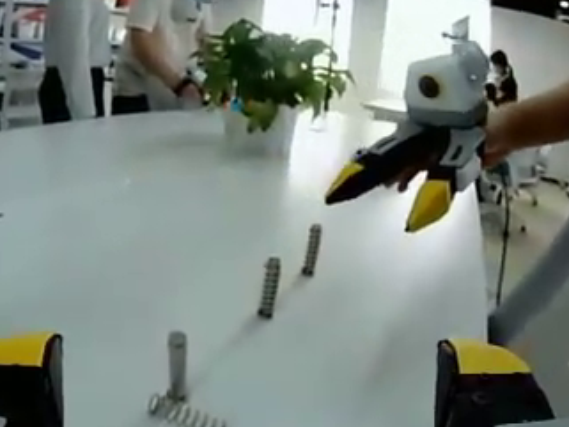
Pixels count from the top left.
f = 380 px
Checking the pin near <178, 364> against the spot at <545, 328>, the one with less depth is the pin near <178, 364>.
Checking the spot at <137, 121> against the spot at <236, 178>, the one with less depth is the spot at <236, 178>.
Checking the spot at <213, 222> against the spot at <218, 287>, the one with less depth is the spot at <218, 287>.
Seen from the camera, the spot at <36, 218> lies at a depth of 428 millimeters.
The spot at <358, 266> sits 446 millimeters from the camera.
